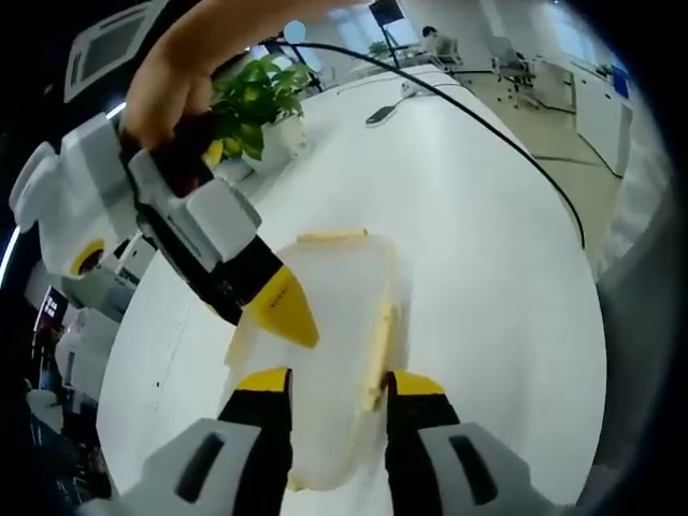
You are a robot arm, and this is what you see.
Q: Report the point-to-point distance between the potted plant located at (258, 97) and the table located at (495, 280). (Unit: mm)
A: 516 millimetres
Q: Is the potted plant located at (258, 97) nearer than 200 millimetres to the camera or not? Answer yes or no.
A: no
Q: In this image, is the table located at (495, 280) over 80 millimetres away from the camera? Answer yes or no.
A: yes
Q: Which is farther away in this picture, pixel (378, 231) or pixel (521, 262)?
A: pixel (378, 231)
